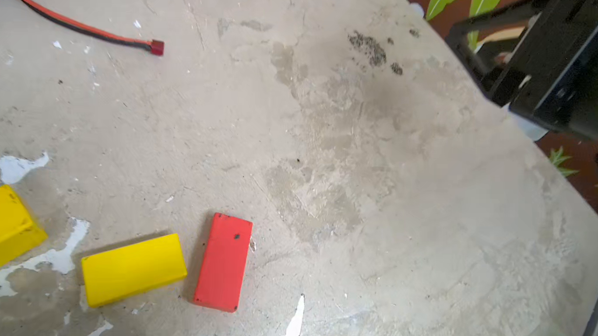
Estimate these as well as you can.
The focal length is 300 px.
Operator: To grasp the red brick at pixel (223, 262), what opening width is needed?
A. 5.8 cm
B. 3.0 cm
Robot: B
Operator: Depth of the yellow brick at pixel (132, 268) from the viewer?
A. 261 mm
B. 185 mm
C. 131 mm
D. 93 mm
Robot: B
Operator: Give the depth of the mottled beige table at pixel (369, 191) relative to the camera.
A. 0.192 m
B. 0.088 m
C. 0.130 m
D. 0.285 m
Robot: D
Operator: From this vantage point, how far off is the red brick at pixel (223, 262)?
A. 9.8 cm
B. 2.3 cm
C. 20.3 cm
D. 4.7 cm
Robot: C
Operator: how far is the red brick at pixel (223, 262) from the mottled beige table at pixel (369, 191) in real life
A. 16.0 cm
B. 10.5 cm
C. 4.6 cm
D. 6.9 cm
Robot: A
